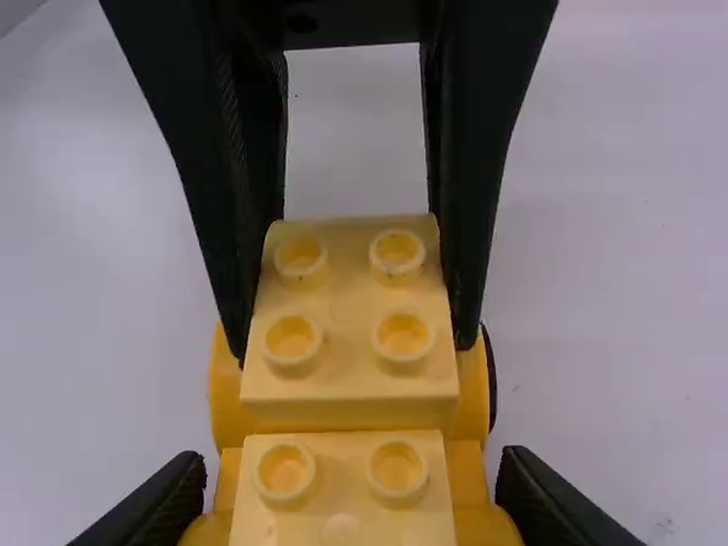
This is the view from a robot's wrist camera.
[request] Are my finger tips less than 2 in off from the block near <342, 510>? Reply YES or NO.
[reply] YES
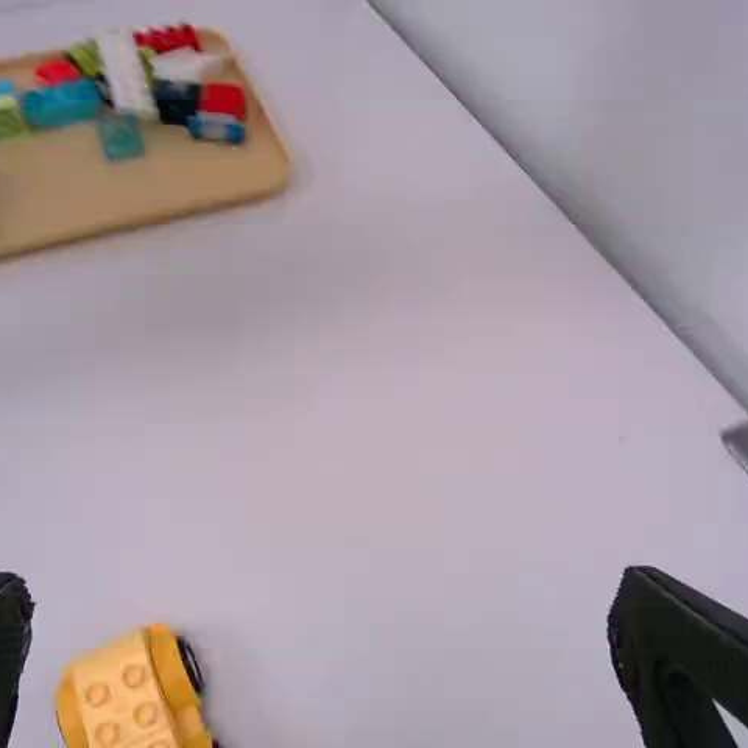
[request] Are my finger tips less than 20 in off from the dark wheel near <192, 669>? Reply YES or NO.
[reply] YES
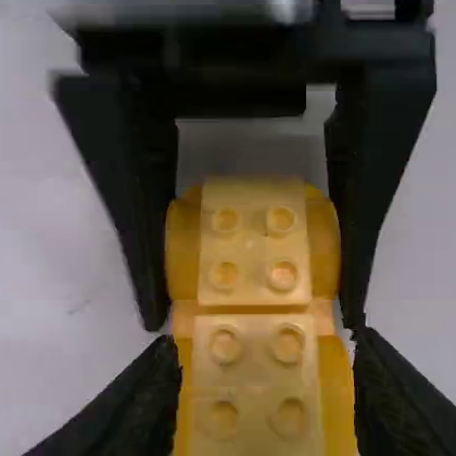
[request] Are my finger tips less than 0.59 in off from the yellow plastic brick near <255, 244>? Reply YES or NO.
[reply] NO
